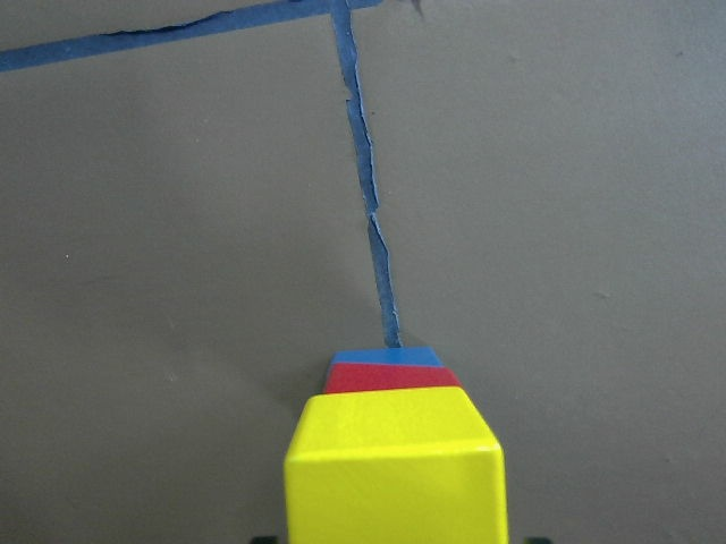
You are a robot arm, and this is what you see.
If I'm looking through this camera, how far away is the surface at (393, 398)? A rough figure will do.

17 cm

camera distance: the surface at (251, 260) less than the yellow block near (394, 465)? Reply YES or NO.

NO

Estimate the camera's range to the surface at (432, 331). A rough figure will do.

27 cm

